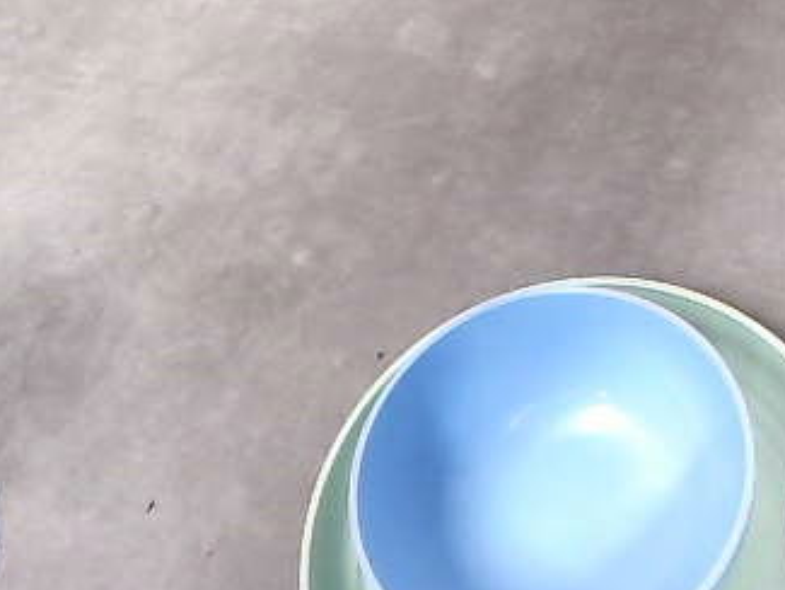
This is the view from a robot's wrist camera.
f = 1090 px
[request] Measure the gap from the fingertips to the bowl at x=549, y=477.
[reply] 29.5 centimetres
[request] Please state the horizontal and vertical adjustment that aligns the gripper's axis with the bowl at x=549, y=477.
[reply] right by 5.8 centimetres, down by 15.6 centimetres
